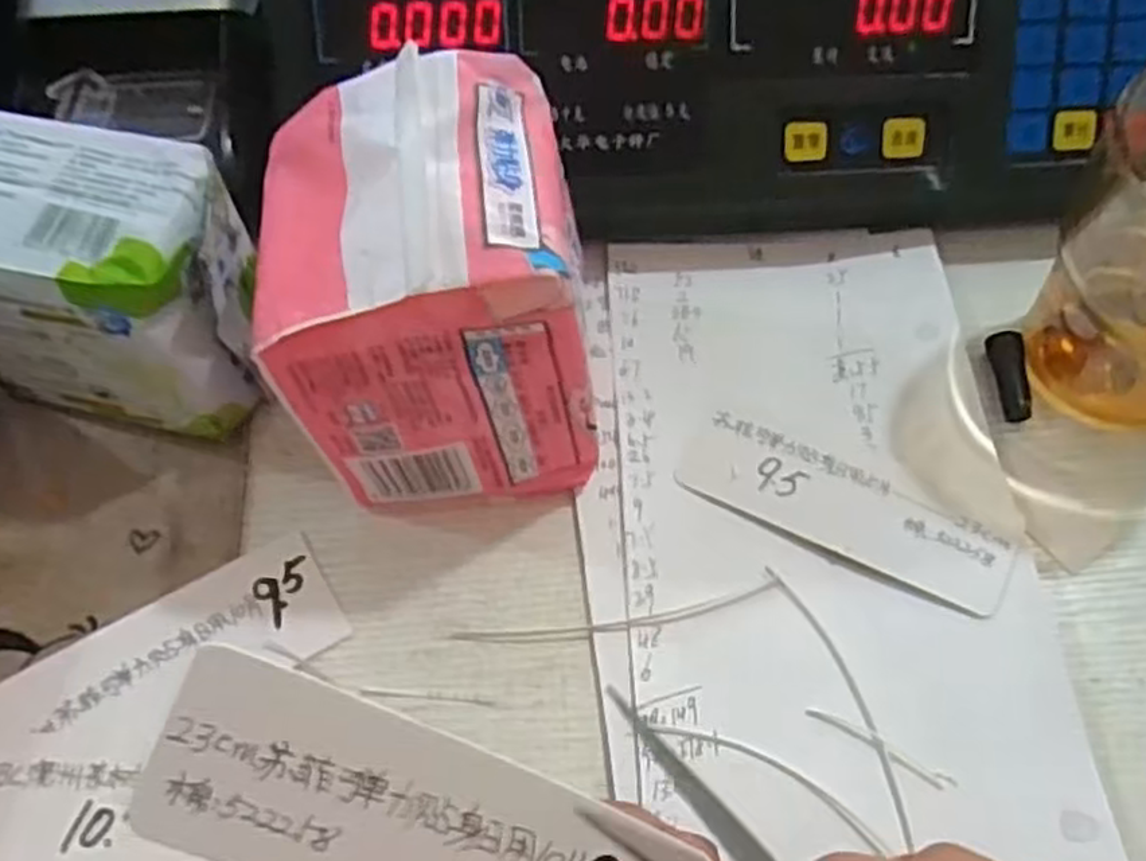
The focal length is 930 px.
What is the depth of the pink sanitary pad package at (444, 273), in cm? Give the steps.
Endpoints: (410, 43), (410, 503)
True size: about 14.9 cm
Size in pixels = 503 - 43 = 460 px
Distance from the camera = focal length * true size / size in pixels = 930 * 14.9 / 460 = 30.1 cm
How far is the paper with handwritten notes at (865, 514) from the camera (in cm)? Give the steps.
Endpoints: (687, 440), (1008, 579)
True size: about 12.0 cm
Size in pixels = sqrt((1008 - 687)^2 + (579 - 440)^2) = 350 px
Distance from the camera = focal length * true size / size in pixels = 930 * 12.0 / 350 = 31.9 cm
